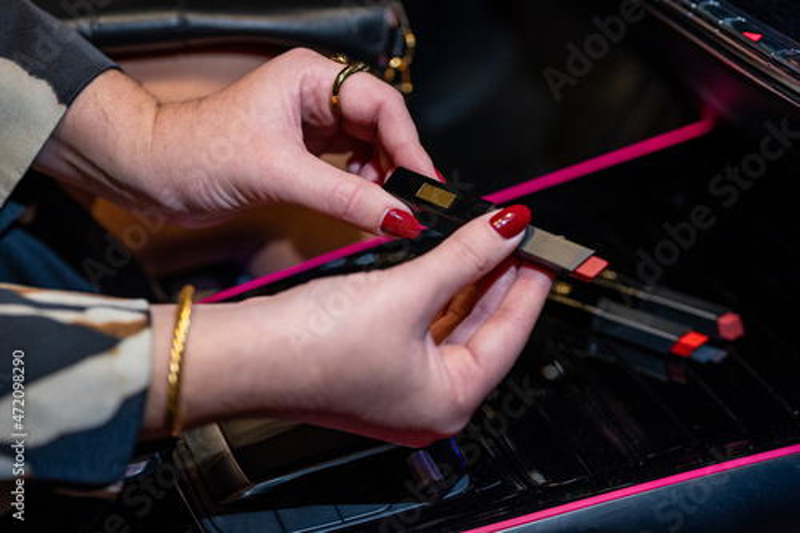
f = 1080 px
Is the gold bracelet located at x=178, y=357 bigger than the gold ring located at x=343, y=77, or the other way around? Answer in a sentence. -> bigger is the gold bracelet
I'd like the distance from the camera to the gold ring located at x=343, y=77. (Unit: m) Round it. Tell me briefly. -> Approximately 0.48 metres.
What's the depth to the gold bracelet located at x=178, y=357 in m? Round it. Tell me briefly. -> Roughly 0.36 metres.
